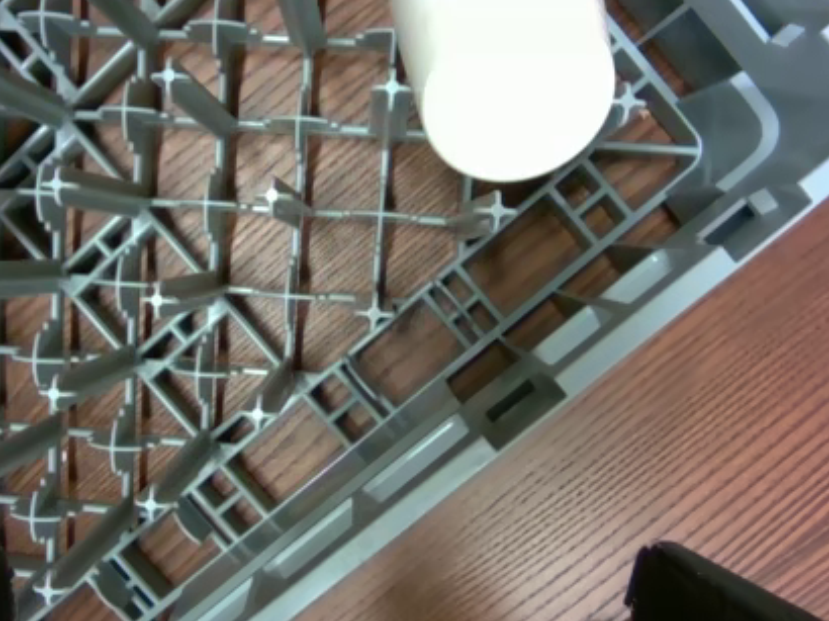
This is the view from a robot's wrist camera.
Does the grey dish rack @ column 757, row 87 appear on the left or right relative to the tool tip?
With respect to the fingers, the grey dish rack @ column 757, row 87 is located on the right.
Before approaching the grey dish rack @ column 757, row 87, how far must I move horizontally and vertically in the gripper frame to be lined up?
Aligning the claw with the grey dish rack @ column 757, row 87 in the end effector's frame takes 15.5 centimeters to the right and 5.5 centimeters up.
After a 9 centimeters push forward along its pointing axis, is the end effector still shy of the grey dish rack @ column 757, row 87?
Yes
